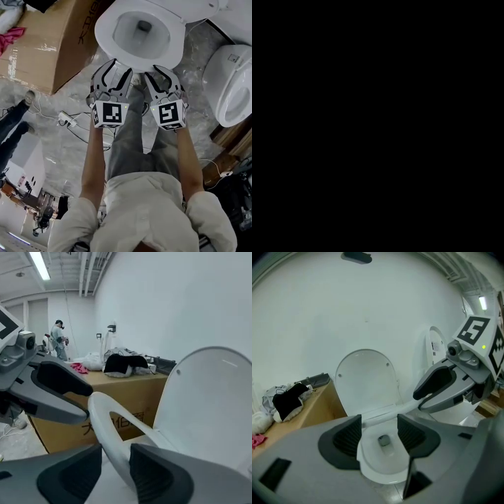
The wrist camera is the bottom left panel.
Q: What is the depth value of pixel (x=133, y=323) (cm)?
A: 113.8 centimeters, roughly.
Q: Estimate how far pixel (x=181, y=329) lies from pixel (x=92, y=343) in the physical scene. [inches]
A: I'd say 133.0 inches.
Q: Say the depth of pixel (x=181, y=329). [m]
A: I'd say 0.601 meters.
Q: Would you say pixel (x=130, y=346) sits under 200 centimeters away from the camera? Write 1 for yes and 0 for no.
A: 1
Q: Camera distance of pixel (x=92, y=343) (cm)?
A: Depth: 352.1 centimeters.
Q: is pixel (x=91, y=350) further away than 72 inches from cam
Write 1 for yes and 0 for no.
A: 1
